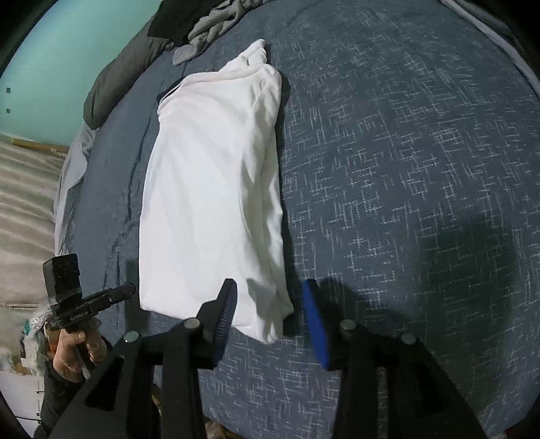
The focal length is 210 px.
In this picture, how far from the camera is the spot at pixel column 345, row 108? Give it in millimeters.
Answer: approximately 146 mm
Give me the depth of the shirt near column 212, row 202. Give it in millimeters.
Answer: approximately 172 mm
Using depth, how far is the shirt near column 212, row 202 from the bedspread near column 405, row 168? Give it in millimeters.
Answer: approximately 154 mm
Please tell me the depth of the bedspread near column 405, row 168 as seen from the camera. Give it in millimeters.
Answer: approximately 120 mm
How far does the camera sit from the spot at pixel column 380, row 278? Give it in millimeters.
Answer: approximately 123 mm
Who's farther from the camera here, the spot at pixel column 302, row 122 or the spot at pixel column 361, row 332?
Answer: the spot at pixel column 302, row 122
